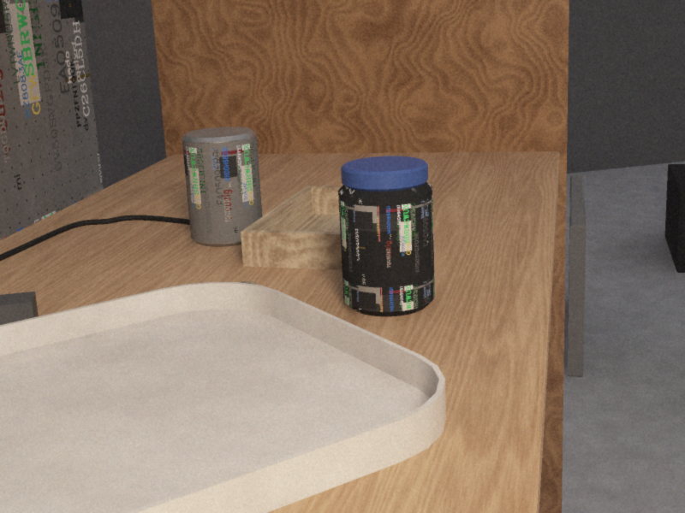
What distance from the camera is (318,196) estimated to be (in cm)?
109.6

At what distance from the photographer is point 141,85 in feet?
13.53

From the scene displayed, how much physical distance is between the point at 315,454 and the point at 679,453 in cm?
170.1

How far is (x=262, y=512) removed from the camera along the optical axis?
1.651 ft

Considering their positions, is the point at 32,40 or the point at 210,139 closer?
the point at 210,139

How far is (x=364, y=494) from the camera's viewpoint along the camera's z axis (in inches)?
20.39

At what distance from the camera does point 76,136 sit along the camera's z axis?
4.953ft

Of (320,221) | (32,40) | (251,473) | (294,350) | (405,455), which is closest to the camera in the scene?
(251,473)

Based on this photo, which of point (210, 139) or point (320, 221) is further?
point (320, 221)

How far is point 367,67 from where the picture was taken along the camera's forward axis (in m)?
1.43

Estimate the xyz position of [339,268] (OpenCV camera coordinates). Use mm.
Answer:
(-3, 11, 906)

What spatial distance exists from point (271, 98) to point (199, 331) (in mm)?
775

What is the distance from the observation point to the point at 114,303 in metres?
0.77

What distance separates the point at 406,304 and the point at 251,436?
8.87 inches

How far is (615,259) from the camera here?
335.7 centimetres

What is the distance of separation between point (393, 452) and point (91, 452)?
0.17m

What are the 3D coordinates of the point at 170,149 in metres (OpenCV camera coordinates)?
(-0.262, -0.164, 1.533)
